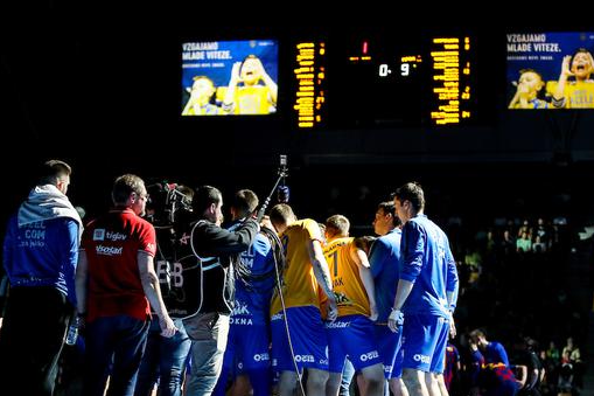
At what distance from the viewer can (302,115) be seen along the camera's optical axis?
18997 mm

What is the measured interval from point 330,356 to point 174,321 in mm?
1409

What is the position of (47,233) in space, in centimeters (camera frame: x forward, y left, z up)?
(826, 185, -26)

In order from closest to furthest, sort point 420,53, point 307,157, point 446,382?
point 446,382
point 420,53
point 307,157

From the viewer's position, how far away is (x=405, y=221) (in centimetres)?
921

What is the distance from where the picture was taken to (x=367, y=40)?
1865 cm

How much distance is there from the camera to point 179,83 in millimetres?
20787

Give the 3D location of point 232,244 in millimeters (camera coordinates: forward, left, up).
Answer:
(8272, 479, -349)

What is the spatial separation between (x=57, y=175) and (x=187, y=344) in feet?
5.34

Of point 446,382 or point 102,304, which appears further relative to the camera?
point 446,382

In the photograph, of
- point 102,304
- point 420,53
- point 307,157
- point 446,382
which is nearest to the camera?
point 102,304

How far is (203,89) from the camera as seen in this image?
20.6 m

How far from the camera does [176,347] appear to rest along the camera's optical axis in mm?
8552

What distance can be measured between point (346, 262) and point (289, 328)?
0.79 meters

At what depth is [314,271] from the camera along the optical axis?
29.8 feet

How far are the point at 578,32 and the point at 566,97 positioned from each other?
1356 millimetres

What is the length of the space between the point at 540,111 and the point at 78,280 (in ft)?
46.0

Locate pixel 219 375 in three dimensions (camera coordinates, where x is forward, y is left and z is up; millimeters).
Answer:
(9393, 652, -1504)

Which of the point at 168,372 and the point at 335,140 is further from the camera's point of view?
the point at 335,140

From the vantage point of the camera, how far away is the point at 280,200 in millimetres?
9957

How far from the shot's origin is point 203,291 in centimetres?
851

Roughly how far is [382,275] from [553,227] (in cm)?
1800
